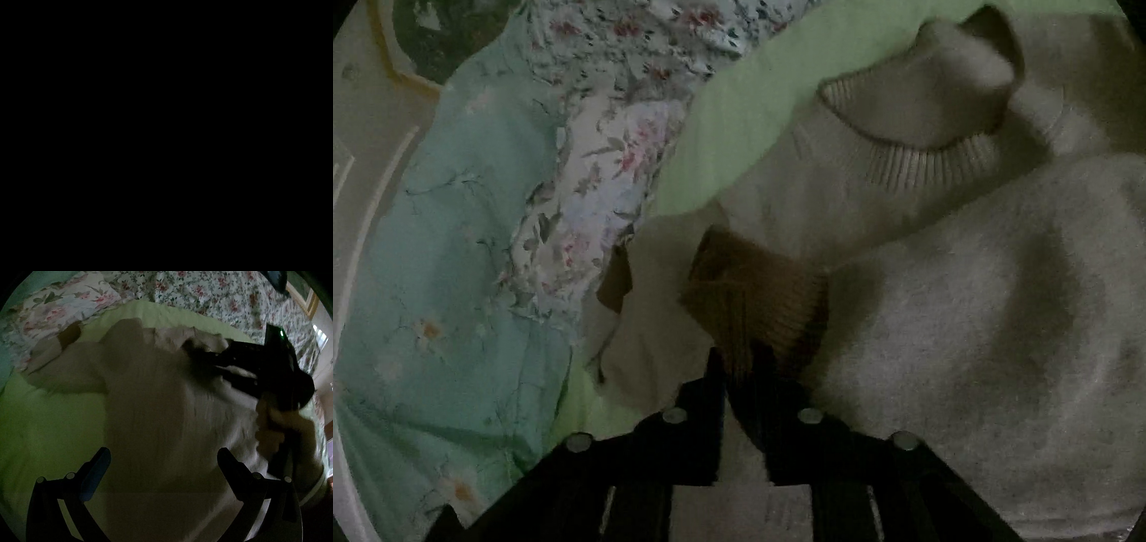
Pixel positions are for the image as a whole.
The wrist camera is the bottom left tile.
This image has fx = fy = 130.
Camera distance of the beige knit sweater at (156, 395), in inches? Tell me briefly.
The beige knit sweater at (156, 395) has a depth from the camera of 8 inches.

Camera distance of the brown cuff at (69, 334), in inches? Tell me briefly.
The brown cuff at (69, 334) has a depth from the camera of 8 inches.

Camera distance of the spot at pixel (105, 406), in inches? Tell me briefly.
The spot at pixel (105, 406) has a depth from the camera of 7 inches.

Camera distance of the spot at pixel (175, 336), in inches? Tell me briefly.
The spot at pixel (175, 336) has a depth from the camera of 11 inches.

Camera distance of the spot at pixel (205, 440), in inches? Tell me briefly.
The spot at pixel (205, 440) has a depth from the camera of 7 inches.

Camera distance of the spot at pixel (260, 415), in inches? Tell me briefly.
The spot at pixel (260, 415) has a depth from the camera of 5 inches.

